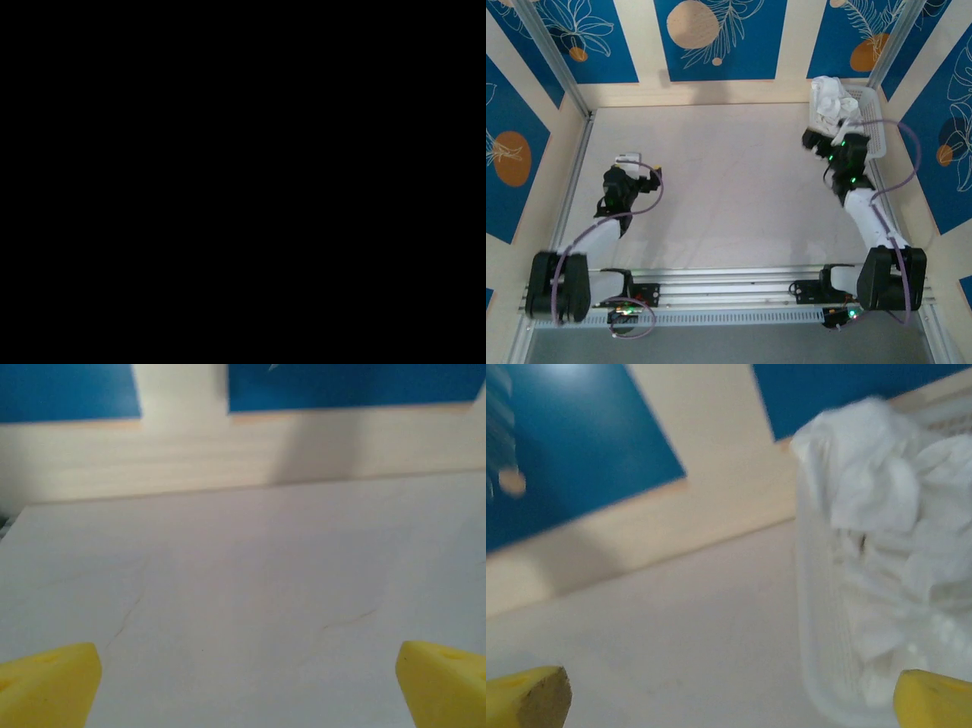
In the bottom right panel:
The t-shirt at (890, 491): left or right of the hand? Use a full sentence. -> To bring the tool in line with the t-shirt at (890, 491), nudge it right.
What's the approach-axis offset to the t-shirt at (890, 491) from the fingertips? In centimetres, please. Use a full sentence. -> The gripper's remaining advance to be level with the t-shirt at (890, 491) is 25.4 centimetres.
